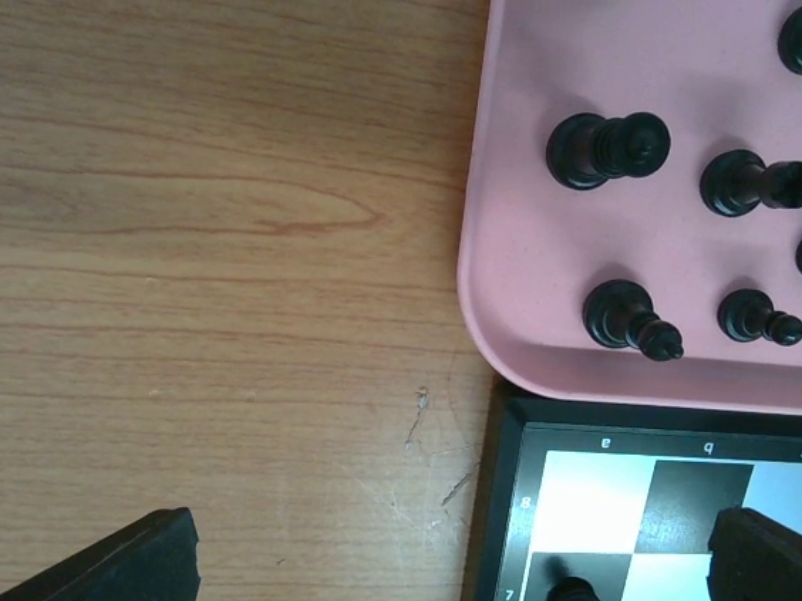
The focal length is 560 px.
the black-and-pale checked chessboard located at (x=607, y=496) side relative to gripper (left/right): right
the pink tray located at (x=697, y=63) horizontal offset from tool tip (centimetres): right 6.2
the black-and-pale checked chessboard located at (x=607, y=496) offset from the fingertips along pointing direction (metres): 0.054
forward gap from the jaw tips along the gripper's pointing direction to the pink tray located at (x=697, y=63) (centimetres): 8.6
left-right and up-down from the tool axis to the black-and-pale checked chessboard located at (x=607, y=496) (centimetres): right 4.4; down 3.5
